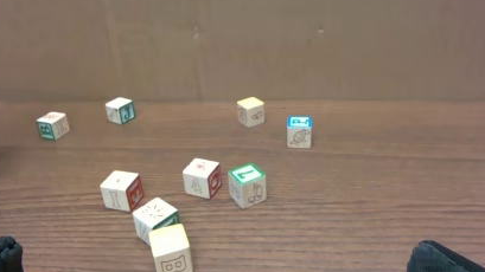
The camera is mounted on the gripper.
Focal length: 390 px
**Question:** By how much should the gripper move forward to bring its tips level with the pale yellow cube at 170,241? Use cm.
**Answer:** 17.2 cm

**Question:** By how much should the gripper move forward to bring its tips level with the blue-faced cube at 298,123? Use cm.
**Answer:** 36.5 cm

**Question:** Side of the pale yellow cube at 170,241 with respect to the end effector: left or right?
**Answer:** left

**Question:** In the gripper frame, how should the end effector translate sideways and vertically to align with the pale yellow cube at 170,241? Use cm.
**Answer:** left 4.6 cm / down 15.2 cm

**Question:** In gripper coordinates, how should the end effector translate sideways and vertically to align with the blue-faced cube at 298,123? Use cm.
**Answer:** right 8.8 cm / down 13.6 cm

